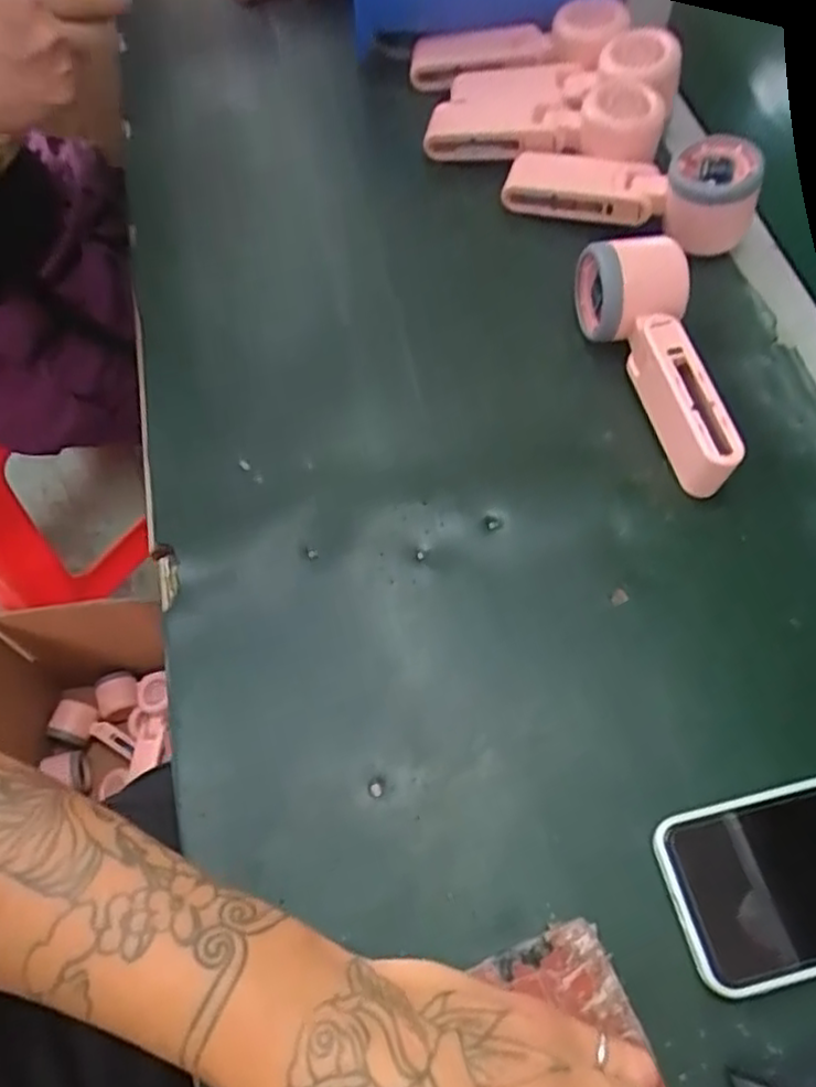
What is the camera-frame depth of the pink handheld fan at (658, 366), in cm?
45.3
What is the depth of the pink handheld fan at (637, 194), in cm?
51.7
